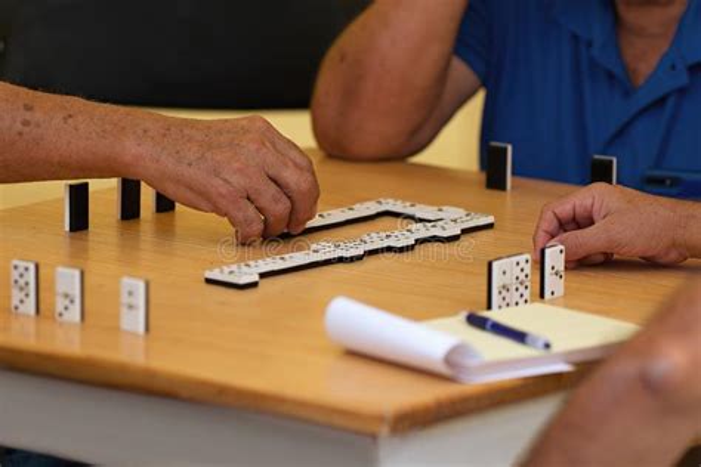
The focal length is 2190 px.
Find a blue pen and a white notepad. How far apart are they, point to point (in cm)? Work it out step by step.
Blue pen: pixel (506, 331), depth ≈ 196.7 cm
White notepad: pixel (476, 345), depth ≈ 194.0 cm
Offset across the image ≈ 3.0 cm
Depth offset = 196.7 - 194.0 = 2.7 cm
Total distance = sqrt(offset across the image^2 + depth offset^2) = sqrt(3.0^2 + 2.7^2) = 4.0 cm
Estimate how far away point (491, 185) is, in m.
2.734
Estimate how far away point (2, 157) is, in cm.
231.6
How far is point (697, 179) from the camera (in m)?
2.837
